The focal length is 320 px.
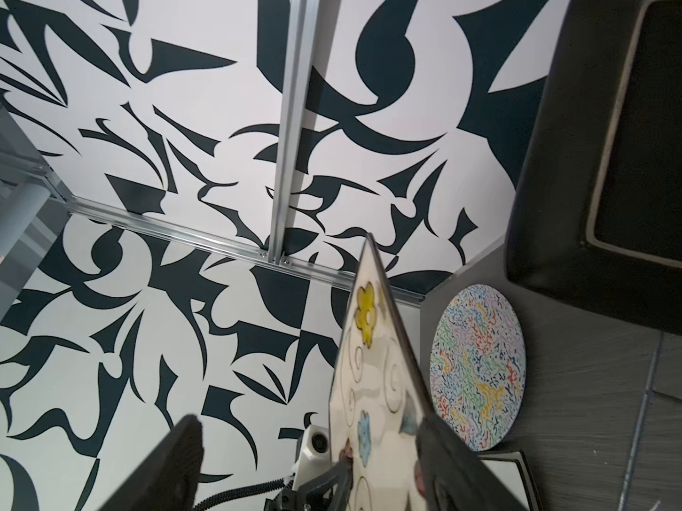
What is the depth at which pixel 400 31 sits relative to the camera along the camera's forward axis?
36.2cm

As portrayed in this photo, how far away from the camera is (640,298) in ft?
0.63

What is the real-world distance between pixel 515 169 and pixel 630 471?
35.4 cm

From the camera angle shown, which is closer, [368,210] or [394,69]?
[394,69]

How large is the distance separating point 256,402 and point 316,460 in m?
0.39

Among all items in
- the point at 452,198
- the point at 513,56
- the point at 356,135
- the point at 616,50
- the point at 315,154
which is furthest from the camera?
the point at 452,198

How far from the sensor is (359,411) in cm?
26.0

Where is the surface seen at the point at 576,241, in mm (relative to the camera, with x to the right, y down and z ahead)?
(135, -8, 196)

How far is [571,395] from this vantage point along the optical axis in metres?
0.40

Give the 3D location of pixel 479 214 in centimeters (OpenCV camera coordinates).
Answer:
(24.3, -6.8, 59.1)

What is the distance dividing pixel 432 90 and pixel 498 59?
7.5cm

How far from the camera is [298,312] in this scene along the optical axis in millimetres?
802

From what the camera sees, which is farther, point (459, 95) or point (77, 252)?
point (77, 252)

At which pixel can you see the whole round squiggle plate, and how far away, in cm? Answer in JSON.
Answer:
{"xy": [479, 369], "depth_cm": 54.8}

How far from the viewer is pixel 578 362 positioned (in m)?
0.40

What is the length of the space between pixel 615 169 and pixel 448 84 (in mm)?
265

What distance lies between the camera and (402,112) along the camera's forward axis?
445 mm

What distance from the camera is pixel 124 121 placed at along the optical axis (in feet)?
1.67
